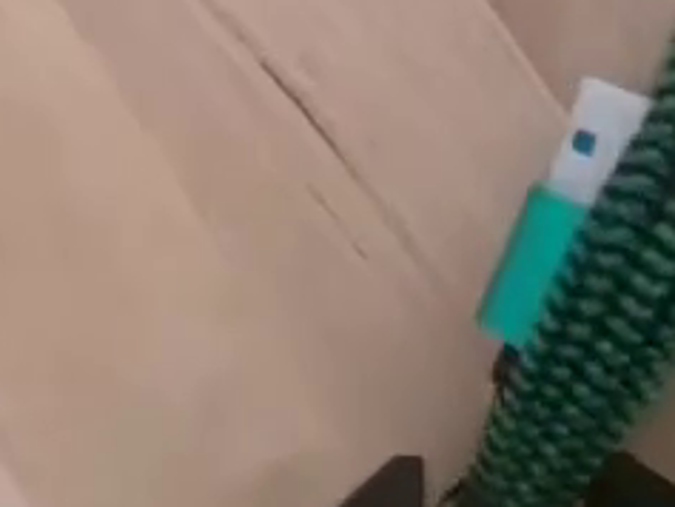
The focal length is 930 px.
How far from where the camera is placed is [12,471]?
0.134m

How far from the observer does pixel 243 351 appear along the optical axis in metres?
0.116

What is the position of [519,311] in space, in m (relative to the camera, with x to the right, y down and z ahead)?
(0.018, 0.006, 0.089)

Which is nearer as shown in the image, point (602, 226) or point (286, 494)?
point (602, 226)

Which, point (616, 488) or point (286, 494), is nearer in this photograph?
point (616, 488)

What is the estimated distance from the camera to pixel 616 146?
0.083m

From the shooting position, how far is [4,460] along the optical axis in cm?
13.5

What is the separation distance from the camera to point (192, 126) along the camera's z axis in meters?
0.116

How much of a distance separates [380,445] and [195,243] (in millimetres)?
34

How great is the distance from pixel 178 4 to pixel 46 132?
2.5cm

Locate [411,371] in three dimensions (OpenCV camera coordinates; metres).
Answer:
(0.009, 0.014, 0.106)

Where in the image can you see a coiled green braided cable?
(647,283)

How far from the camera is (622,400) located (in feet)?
0.267

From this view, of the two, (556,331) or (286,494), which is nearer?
(556,331)

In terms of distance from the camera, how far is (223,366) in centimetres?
11.7

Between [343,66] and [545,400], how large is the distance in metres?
0.045

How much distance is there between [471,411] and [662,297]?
0.032 metres

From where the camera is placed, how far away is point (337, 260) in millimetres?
109
